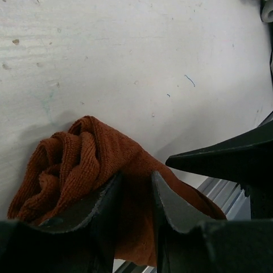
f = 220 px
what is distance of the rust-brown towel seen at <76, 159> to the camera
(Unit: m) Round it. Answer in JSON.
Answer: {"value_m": 0.12}
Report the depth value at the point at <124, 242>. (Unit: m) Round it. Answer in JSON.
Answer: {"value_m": 0.14}
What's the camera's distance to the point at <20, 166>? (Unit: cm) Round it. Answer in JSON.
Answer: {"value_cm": 13}
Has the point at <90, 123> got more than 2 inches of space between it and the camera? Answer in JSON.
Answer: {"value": true}
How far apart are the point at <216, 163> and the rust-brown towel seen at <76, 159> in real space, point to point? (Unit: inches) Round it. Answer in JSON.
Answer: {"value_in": 4}
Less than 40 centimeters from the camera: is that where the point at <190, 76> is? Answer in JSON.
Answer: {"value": true}
